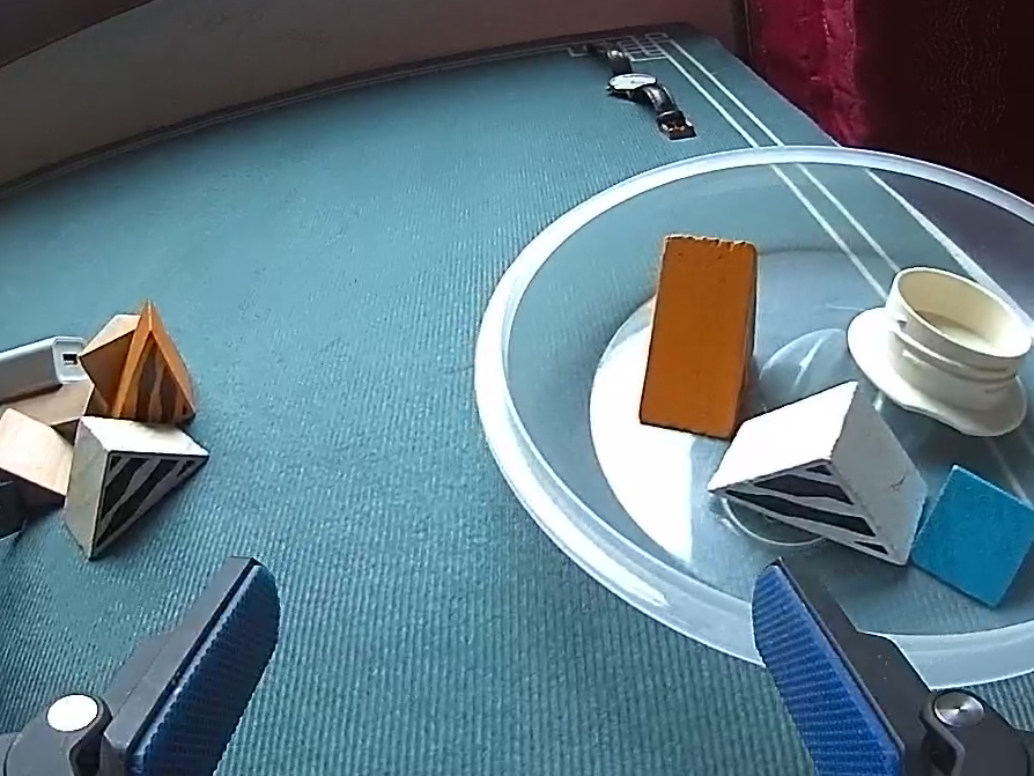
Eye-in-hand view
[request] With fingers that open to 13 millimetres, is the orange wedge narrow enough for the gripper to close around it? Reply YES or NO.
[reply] NO
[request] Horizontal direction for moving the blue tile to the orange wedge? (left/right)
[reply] left
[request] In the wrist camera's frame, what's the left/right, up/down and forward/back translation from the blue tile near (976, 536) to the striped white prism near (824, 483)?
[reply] 43 millimetres left, 15 millimetres up, 9 millimetres forward
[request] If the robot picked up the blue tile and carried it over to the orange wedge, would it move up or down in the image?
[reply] up
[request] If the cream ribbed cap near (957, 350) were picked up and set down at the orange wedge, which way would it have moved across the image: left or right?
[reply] left
